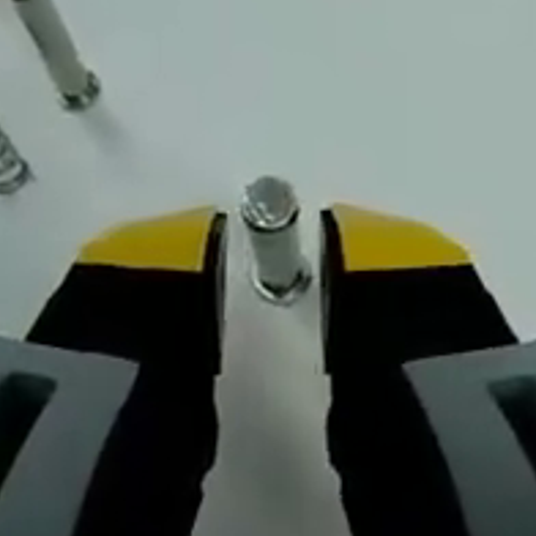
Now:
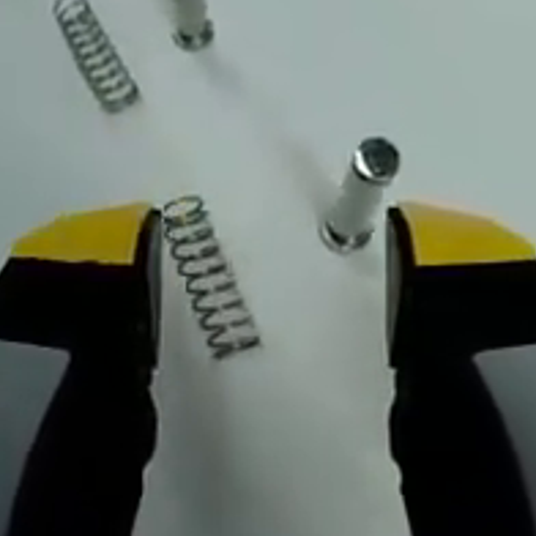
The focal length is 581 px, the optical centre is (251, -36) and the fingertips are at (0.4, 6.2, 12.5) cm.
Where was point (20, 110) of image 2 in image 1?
out of view
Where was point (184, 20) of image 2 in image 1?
[62, 79]
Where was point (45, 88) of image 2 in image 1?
out of view
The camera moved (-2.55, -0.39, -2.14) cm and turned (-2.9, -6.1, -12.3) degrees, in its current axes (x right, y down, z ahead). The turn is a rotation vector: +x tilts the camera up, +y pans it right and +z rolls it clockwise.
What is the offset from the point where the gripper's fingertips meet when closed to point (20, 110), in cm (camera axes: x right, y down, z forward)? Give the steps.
Match in image 1: out of view, so can't triangulate
Depth by eye ≈ 20.2 cm
Right of the camera ≈ -8.7 cm
Down from the camera ≈ 5.5 cm
Offset = (right, down, depth) − fingertips = (-8.7, 5.5, 20.2) − (0.4, 6.2, 12.5) = (-9.1, -0.7, 7.7) cm
Between the fingers? no
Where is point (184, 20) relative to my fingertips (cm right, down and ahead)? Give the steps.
Match in image 1: (62, 79)
Lens distortion: too large to triangulate
Depth by eye ≈ 21.4 cm
Right of the camera = (x − centre x) × depth ÷ focal length = (184 − 251) × 21.4 ÷ 581 = -2.5 cm
Down from the camera = (y − centre y) × depth ÷ focal length = (20 − (-36)) × 21.4 ÷ 581 = 2.1 cm
Offset = (right, down, depth) − fingertips = (-2.5, 2.1, 21.4) − (0.4, 6.2, 12.5) = (-2.9, -4.1, 8.9) cm
Between the fingers? no
